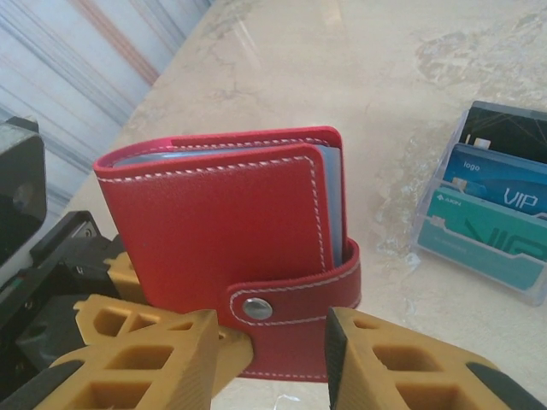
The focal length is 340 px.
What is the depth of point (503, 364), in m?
0.25
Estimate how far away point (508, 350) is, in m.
0.25
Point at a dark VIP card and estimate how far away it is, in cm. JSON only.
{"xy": [502, 128], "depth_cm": 26.3}
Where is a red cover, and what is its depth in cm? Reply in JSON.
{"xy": [220, 230], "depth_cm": 10.2}
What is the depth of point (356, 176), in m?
0.37
